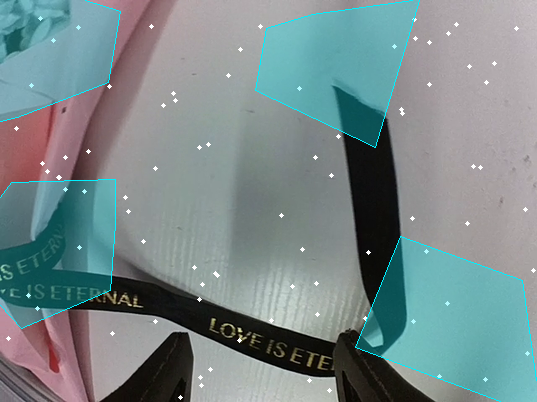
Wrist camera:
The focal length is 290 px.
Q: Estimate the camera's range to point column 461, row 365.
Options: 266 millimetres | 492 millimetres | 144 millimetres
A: 144 millimetres
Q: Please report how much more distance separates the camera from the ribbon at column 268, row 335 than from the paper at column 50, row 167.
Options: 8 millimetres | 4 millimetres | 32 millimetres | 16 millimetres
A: 32 millimetres
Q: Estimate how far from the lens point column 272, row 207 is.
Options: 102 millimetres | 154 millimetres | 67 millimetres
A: 154 millimetres
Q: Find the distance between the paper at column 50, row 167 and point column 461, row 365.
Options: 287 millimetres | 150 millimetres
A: 287 millimetres
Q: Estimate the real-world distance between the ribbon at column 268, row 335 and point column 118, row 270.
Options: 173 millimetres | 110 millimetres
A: 110 millimetres
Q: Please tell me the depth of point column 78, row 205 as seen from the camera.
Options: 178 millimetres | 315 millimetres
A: 178 millimetres
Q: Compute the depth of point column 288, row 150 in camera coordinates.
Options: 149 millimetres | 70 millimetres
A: 149 millimetres
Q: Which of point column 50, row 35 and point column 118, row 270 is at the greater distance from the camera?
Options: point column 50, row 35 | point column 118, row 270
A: point column 118, row 270
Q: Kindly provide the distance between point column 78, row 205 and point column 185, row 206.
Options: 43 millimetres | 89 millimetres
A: 89 millimetres
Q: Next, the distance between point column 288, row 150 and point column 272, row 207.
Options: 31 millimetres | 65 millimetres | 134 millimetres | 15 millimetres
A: 31 millimetres
